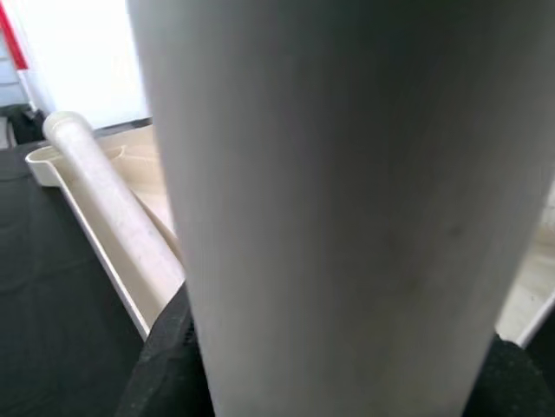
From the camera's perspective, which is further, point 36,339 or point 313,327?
point 36,339

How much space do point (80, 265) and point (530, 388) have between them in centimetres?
36.1

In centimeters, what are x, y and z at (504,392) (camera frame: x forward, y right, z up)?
(6.2, 4.0, -3.4)

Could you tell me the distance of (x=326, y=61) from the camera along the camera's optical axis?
39mm

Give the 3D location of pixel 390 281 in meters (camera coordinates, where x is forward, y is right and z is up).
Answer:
(0.049, 0.016, -0.011)

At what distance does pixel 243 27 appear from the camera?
0.039m

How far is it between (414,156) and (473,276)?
0.023 metres

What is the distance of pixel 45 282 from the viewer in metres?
0.319

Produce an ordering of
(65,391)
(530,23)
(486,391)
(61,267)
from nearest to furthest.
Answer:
(530,23) → (486,391) → (65,391) → (61,267)

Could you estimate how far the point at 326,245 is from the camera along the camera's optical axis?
1.85 inches

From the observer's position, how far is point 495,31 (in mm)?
37

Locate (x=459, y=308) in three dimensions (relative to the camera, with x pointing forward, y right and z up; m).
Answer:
(0.054, 0.028, -0.017)

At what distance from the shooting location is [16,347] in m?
0.262

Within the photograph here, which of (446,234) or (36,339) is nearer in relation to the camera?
(446,234)

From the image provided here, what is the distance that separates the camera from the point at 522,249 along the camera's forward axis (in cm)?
5.6

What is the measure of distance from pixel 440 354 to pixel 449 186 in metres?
0.031

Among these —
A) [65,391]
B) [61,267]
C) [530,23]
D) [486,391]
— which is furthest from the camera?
[61,267]

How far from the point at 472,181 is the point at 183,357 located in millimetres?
56

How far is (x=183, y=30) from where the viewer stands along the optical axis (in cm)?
4.1

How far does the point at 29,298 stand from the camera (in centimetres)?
30.4

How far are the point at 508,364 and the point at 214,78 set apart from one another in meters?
0.073

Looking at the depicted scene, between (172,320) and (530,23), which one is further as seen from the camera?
(172,320)
